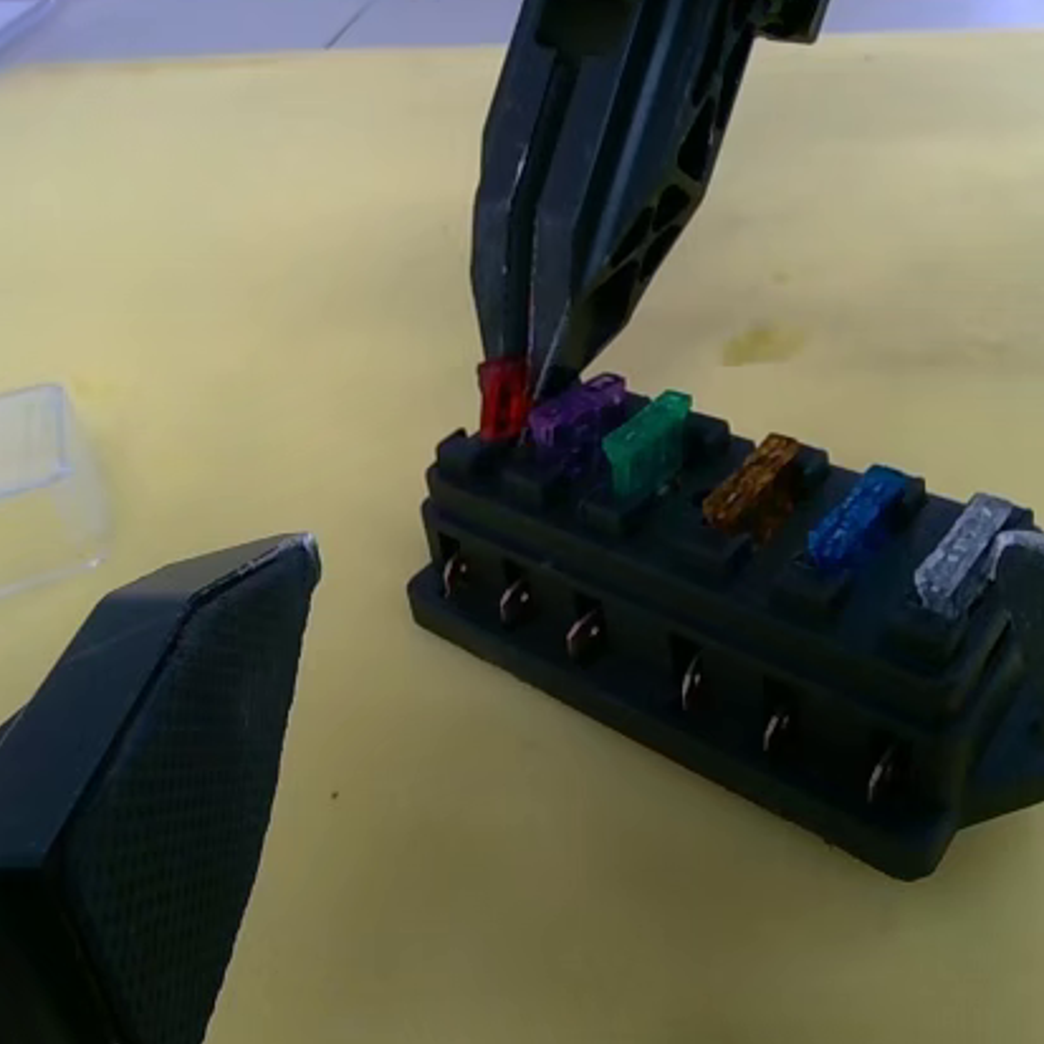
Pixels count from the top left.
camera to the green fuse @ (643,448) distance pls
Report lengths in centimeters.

15.2 centimeters

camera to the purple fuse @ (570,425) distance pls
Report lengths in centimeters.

15.9 centimeters

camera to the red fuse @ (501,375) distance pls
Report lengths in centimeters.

16.6 centimeters

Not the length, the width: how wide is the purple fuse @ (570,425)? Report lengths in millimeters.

16 millimeters

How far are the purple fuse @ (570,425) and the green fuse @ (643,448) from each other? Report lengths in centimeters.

1.4 centimeters

